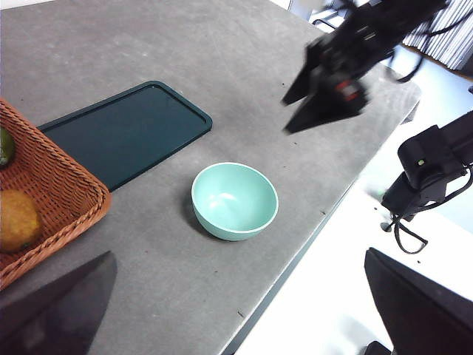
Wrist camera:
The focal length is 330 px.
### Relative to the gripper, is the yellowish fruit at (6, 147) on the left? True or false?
True.

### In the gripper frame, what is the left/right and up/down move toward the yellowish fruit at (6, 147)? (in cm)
Go 29.9cm to the left and 4.2cm down.

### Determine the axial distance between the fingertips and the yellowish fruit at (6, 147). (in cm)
The yellowish fruit at (6, 147): 30.6cm.

